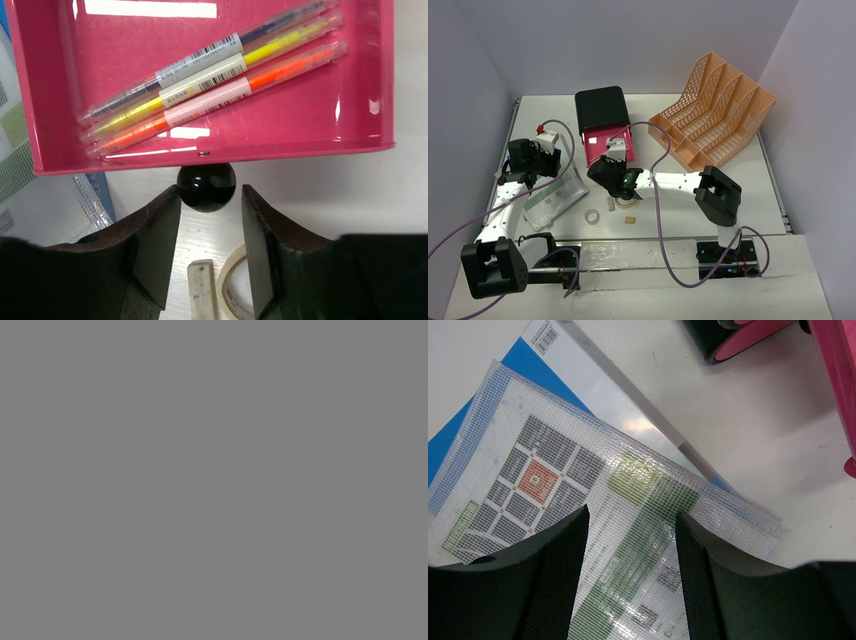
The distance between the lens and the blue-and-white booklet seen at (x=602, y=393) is 24.5 cm.
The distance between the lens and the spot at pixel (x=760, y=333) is 22.4 cm.
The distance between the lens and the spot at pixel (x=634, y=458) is 24.1 cm.
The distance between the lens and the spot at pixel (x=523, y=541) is 9.5 cm.
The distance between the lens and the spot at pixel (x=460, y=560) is 26.6 cm.
